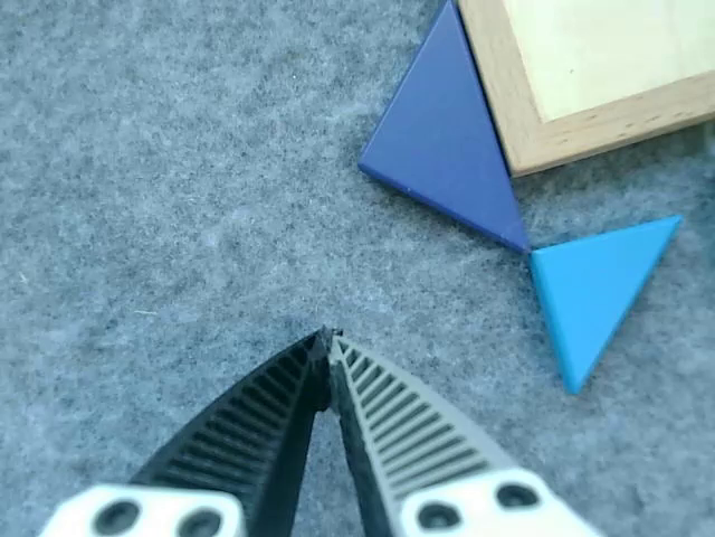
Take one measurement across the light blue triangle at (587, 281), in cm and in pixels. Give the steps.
Real size ≈ 2.3 cm
Opposite edges: (537, 251), (630, 307)
Apparent size = √((630 − 537)² + (307 − 251)²) = 109 px
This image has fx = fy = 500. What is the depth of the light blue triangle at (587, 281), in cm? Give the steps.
Distance from the camera = focal length × real size ÷ apparent size = 500 × 2.3 ÷ 109 = 10.6 cm
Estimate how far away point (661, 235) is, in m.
0.113
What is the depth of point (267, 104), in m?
0.140
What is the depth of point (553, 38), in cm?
12.4
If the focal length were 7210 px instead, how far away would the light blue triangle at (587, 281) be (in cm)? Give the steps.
Distance from the camera = focal length × real size ÷ apparent size = 7210 × 2.3 ÷ 109 = 152.1 cm
